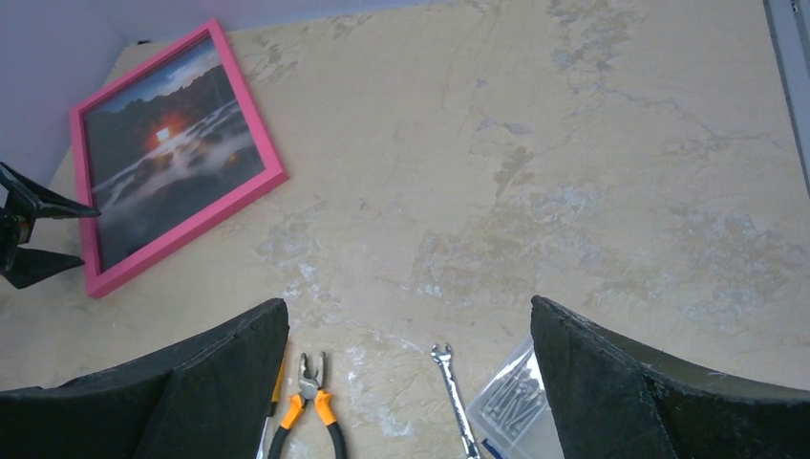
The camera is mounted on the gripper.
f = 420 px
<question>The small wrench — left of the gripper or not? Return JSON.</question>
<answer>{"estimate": false}</answer>
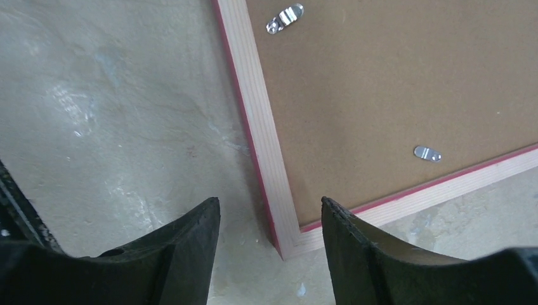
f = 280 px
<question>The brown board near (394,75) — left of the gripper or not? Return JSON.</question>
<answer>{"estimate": false}</answer>
